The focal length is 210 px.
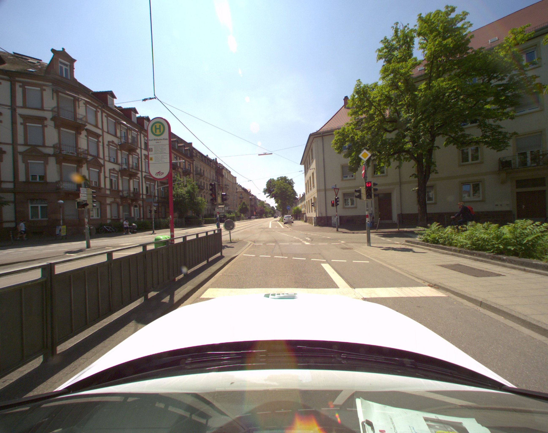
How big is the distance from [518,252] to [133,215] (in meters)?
37.3

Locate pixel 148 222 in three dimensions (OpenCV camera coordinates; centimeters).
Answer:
(-1887, 107, 2988)

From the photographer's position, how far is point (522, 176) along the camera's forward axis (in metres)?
15.0

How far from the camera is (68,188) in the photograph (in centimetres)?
2169

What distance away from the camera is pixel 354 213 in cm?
2180

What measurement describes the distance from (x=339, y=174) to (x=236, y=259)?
59.6ft

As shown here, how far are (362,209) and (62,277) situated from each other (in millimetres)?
21782

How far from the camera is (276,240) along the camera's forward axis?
12.7 metres

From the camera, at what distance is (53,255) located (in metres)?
9.25

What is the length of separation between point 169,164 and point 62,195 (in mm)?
25057

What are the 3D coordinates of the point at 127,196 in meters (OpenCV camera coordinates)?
(-20.54, -2.51, 28.02)

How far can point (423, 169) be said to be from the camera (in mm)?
15595

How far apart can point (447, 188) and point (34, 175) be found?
128 ft

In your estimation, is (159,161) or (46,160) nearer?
(159,161)

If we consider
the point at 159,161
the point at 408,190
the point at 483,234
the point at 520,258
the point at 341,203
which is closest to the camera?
the point at 159,161

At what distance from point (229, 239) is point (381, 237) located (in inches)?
362

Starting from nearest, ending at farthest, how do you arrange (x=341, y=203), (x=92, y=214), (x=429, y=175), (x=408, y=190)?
(x=429, y=175)
(x=408, y=190)
(x=341, y=203)
(x=92, y=214)

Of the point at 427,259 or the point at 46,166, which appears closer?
the point at 427,259

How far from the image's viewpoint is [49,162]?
20.6 meters

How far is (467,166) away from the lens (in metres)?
16.9

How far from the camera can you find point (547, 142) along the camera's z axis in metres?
14.2

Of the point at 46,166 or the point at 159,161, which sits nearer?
the point at 159,161

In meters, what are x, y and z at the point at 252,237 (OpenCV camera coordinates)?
(-1.77, 1.55, 14.44)
